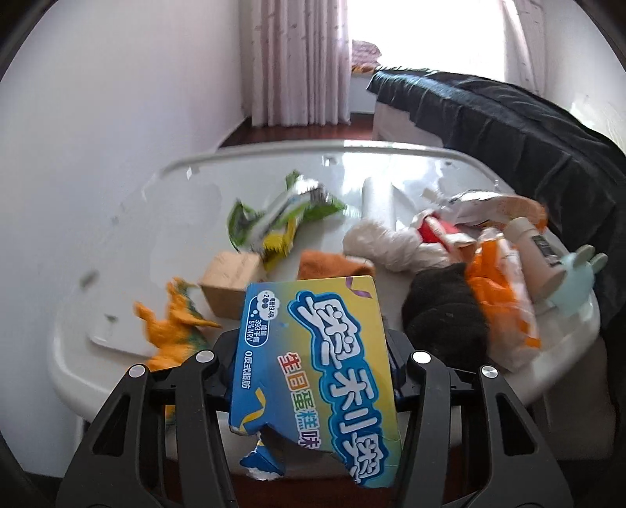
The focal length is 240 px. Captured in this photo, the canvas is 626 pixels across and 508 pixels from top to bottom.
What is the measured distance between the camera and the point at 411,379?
0.070m

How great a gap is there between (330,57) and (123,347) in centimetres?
203.3

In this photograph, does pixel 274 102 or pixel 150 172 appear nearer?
pixel 150 172

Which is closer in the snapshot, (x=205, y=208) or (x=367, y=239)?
(x=367, y=239)

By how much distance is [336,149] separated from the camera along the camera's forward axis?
395 mm

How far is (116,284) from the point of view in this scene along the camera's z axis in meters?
0.182

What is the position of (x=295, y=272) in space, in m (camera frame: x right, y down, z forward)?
(-0.016, 0.015, 0.199)

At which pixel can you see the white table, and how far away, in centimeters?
(117, 242), 22.6 centimeters

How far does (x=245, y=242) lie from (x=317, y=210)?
0.085 metres

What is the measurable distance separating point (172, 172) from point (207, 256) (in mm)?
259

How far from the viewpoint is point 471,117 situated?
42.6 centimetres

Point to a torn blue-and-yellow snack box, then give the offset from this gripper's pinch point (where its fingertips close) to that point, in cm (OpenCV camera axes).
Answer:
(317,352), offset (0.1, -0.2, -5.4)

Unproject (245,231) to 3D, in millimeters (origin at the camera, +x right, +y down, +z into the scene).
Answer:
(-58, -19, 195)

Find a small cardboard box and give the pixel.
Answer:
(229, 283)

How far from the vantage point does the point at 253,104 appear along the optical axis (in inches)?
64.67

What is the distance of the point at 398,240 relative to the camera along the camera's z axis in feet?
0.590

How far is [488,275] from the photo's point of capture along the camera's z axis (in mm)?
142

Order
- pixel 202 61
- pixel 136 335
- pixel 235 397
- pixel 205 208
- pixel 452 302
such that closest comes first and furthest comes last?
pixel 235 397 → pixel 452 302 → pixel 136 335 → pixel 205 208 → pixel 202 61

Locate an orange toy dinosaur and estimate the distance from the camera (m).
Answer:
[176,324], 0.124 m

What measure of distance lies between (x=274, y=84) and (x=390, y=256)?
1932 millimetres

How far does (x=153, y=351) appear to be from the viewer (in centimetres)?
13.7
